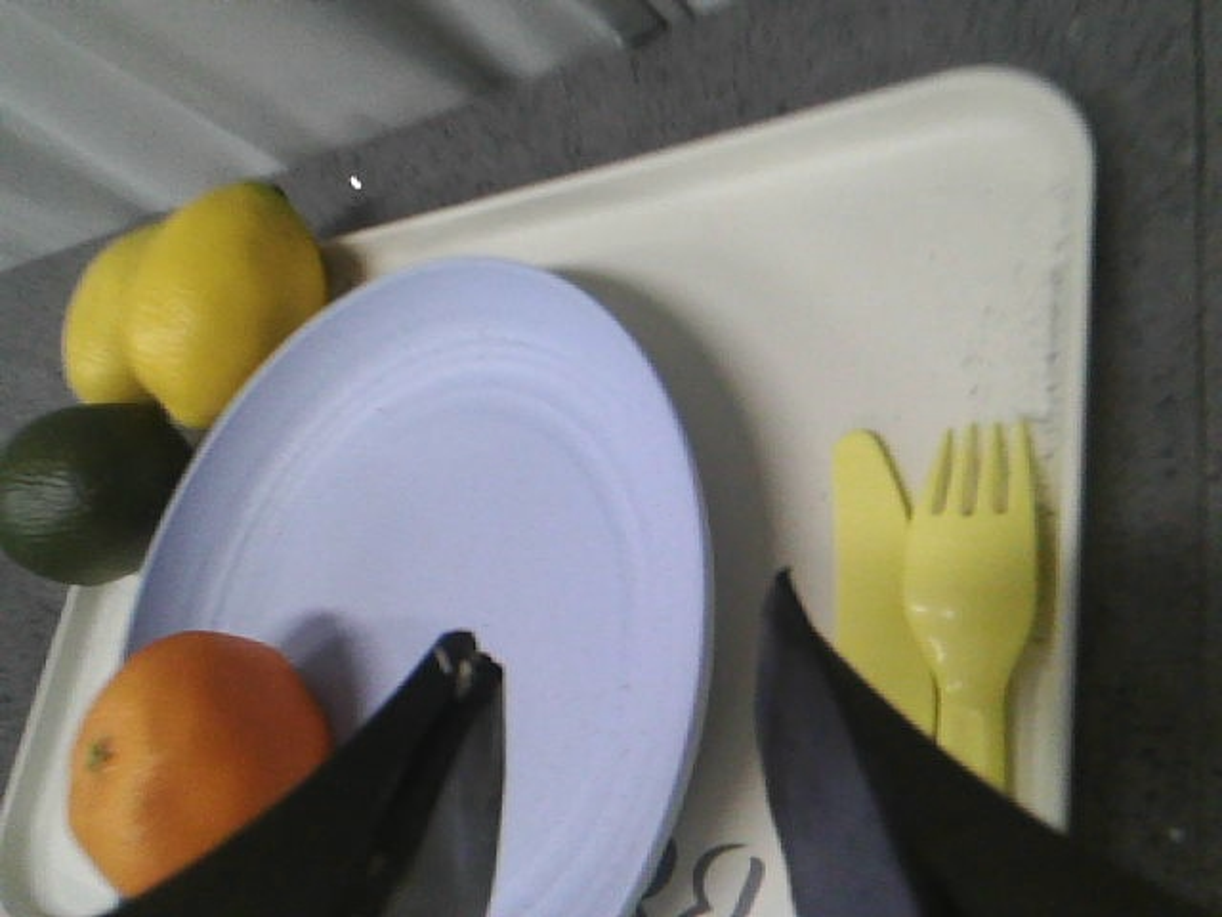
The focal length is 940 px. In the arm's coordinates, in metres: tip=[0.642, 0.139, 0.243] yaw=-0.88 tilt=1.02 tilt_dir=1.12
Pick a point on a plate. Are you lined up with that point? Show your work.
Plate: pixel (461, 453)
Spot straight below the gripper: (918, 803)
Offset right in the picture ~ -0.120 m
Offset up in the picture ~ 0.115 m
Picture right, in the arm's axes = (cos(yaw), sin(yaw)) = (cos(-0.88), sin(-0.88)) = (0.637, -0.771)
Picture up, in the arm's axes = (-sin(yaw), cos(yaw)) = (0.771, 0.637)
Move = offset right * picture right + offset up * picture up = -0.120 * (0.637, -0.771) + 0.115 * (0.771, 0.637) = (0.012, 0.166) m
New position = tip + move = (0.642, 0.139) + (0.012, 0.166) = (0.654, 0.305) m
Distance to move = sqrt(0.012**2 + 0.166**2) = 0.166 m
Lined up (within 0.02 m)? 0.166 >= 0.02, so no
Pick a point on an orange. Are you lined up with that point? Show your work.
Orange: pixel (205, 726)
Spot straight below the gripper: (918, 803)
Offset right in the picture ~ -0.156 m
Offset up in the picture ~ 0.028 m
Picture right, in the arm's axes = (cos(yaw), sin(yaw)) = (cos(-0.88), sin(-0.88)) = (0.637, -0.771)
Picture up, in the arm's axes = (-sin(yaw), cos(yaw)) = (0.771, 0.637)
Move = offset right * picture right + offset up * picture up = -0.156 * (0.637, -0.771) + 0.028 * (0.771, 0.637) = (-0.078, 0.138) m
New position = tip + move = (0.642, 0.139) + (-0.078, 0.138) = (0.564, 0.277) m
Distance to move = sqrt((-0.078)**2 + 0.138**2) = 0.159 m
Lined up (within 0.02 m)? 0.159 >= 0.02, so no
